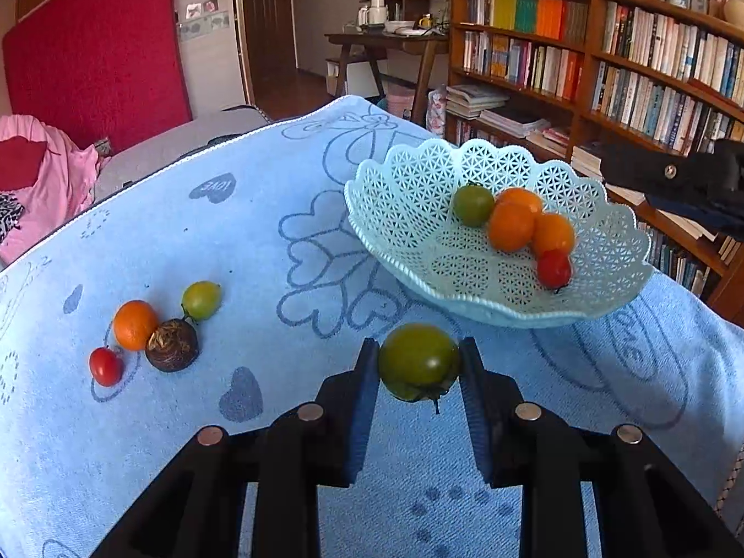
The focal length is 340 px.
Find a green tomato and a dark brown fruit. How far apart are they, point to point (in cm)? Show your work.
Green tomato: pixel (472, 201), depth ≈ 27.0 cm
Dark brown fruit: pixel (173, 346), depth ≈ 17.2 cm
Difference across the image ≈ 22.7 cm
Depth difference = 27.0 − 17.2 = 9.8 cm
Straight-line distance = √(difference across the image² + depth difference²) = √(22.7² + 9.8²) = 24.7 cm
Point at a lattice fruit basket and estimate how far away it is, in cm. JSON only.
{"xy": [399, 201], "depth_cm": 26.9}
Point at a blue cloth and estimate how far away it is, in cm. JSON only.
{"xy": [249, 214], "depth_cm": 30.2}
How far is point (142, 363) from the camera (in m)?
0.177
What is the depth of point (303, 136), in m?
0.435
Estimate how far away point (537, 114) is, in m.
1.547
